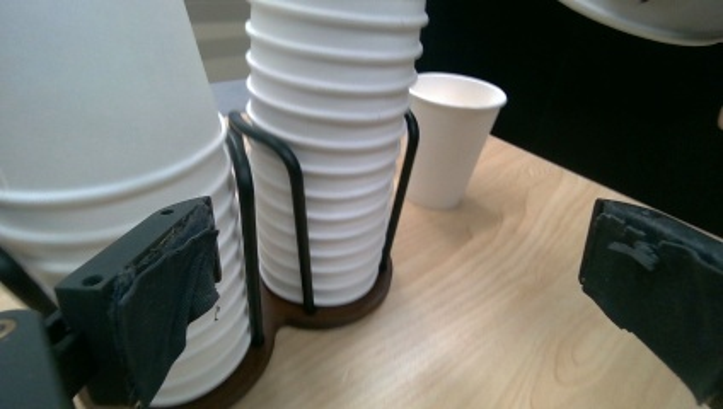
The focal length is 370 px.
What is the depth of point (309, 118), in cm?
16.7
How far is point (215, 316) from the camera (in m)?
0.171
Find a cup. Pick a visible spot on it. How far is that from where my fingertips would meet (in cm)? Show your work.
Where the fingertips would meet: at (392, 229), depth ≈ 11.4 cm
Cup: at (447, 115), depth ≈ 29.6 cm
Ahead = object depth - fingertip depth = 29.6 - 11.4 = 18.2 cm
Right of the fingertips ≈ 5.9 cm
Down from the fingertips ≈ -7.9 cm
Distance = sqrt(ahead^2 + right^2 + down^2) = sqrt(18.2^2 + 5.9^2 + (-7.9)^2) = 20.7 cm
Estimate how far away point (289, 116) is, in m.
0.171
